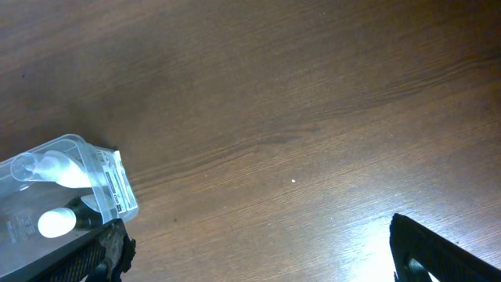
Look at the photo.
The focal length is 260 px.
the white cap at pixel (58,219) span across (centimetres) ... 3.0
